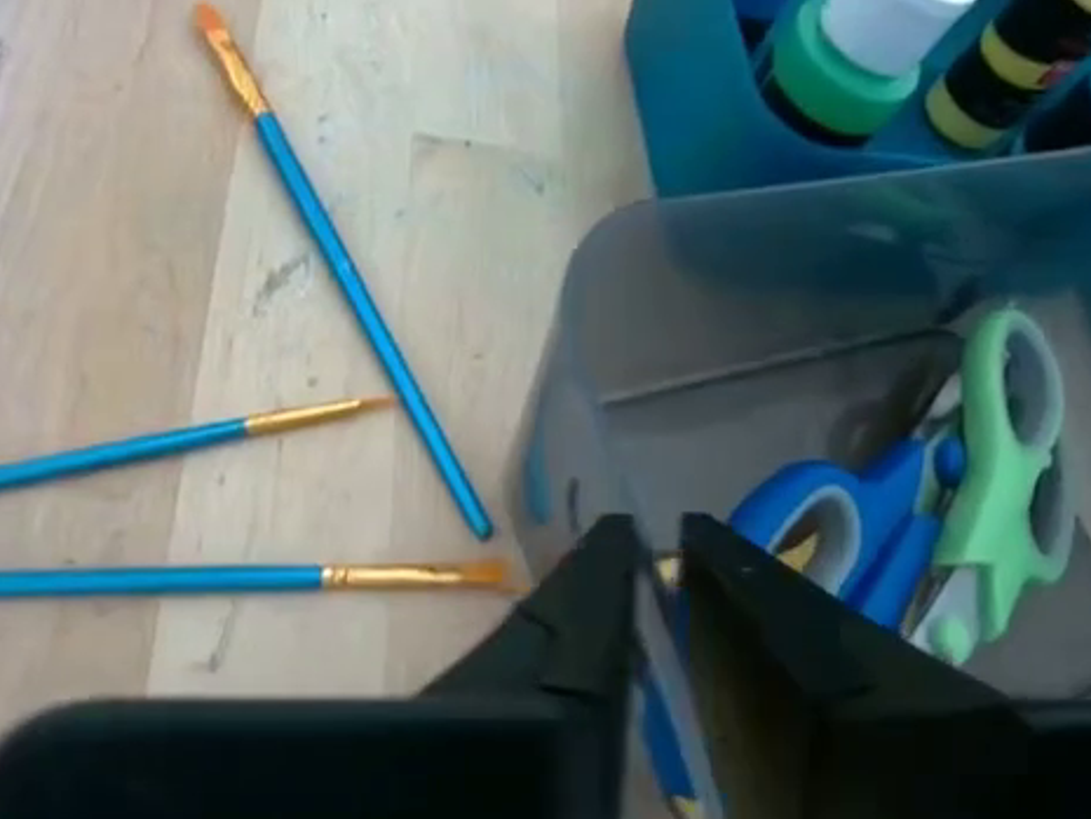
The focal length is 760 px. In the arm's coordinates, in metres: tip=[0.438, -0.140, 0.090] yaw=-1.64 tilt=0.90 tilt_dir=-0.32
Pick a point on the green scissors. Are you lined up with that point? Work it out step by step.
Green scissors: pixel (1003, 550)
Spot straight below the gripper: (521, 652)
Gap right in the image ≈ 0.111 m
Gap up in the image ≈ 0.025 m
Image right, in the arm's axes = (cos(yaw), sin(yaw)) = (cos(-1.64), sin(-1.64)) = (-0.069, -0.998)
Image up, in the arm's axes = (-sin(yaw), cos(yaw)) = (0.998, -0.069)
Move = gap right * image right + gap up * image up = 0.111 * (-0.069, -0.998) + 0.025 * (0.998, -0.069) = (0.017, -0.113) m
Goal = tip + move = (0.438, -0.140) + (0.017, -0.113) = (0.455, -0.253) m
Distance to move = sqrt(0.017^2 + (-0.113)^2) = 0.114 m
Lined up (within 0.02 m)? 0.114 >= 0.02, so no
